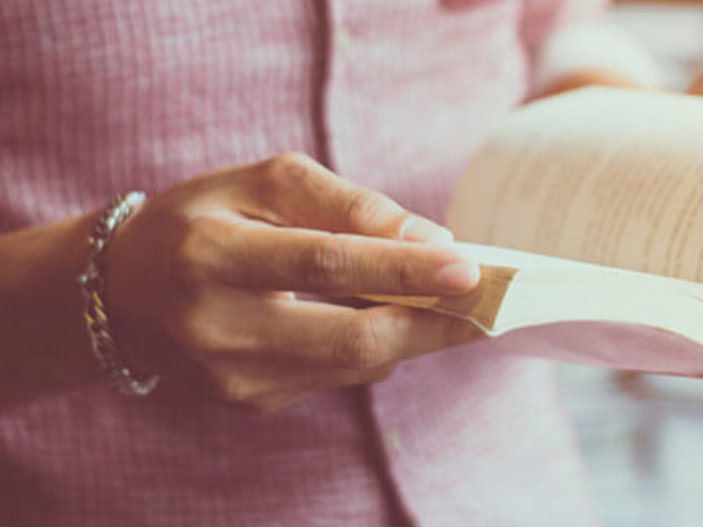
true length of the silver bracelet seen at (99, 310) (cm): 7.5
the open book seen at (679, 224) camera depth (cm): 73.5
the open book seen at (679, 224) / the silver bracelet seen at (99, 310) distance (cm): 23.0
